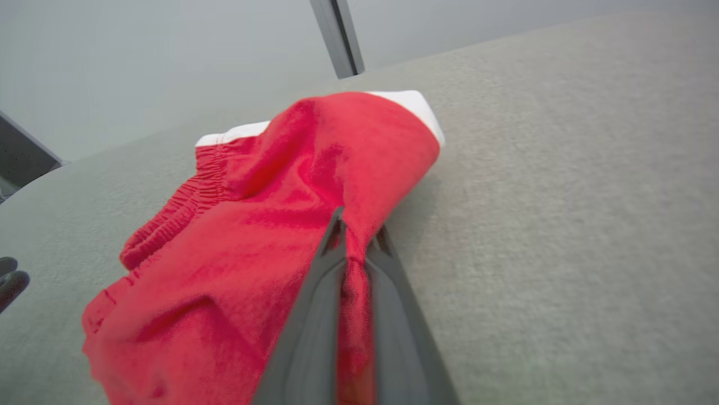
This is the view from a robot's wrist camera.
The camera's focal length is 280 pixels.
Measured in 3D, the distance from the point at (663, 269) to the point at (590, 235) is 26 mm.
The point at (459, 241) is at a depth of 129 mm.
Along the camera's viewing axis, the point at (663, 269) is 98 mm out.
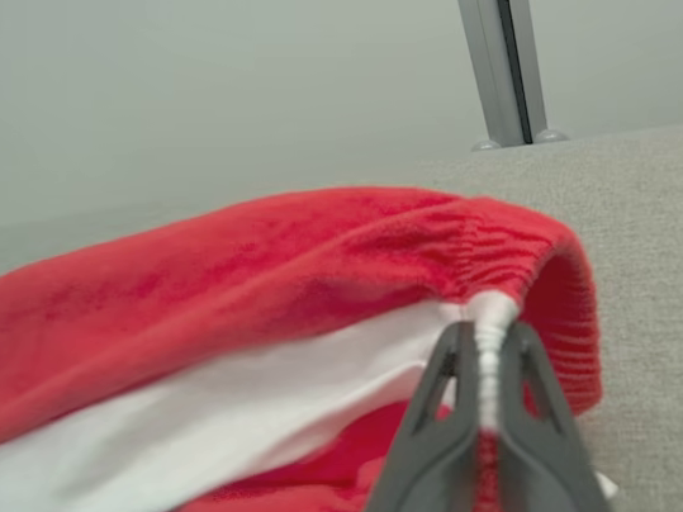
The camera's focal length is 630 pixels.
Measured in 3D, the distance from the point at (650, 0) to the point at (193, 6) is 446 mm.
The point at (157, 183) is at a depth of 831 mm.
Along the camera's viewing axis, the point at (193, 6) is 689 mm out.
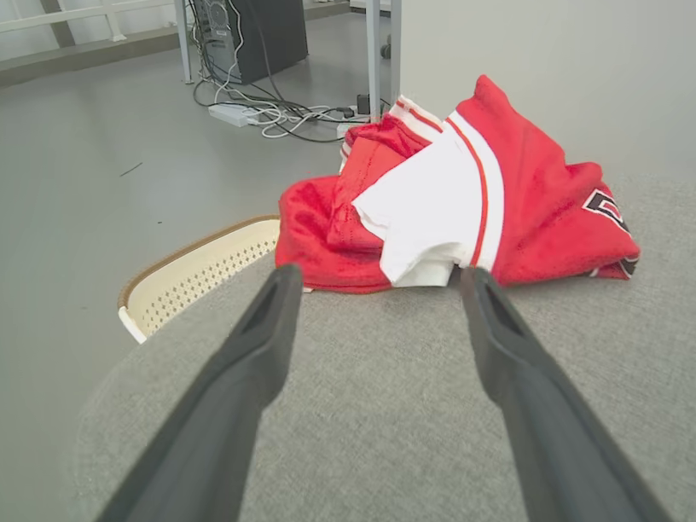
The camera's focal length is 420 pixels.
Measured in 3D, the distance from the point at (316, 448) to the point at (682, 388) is 168 mm.
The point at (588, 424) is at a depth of 61 mm.
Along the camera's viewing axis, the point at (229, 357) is 79 mm out.
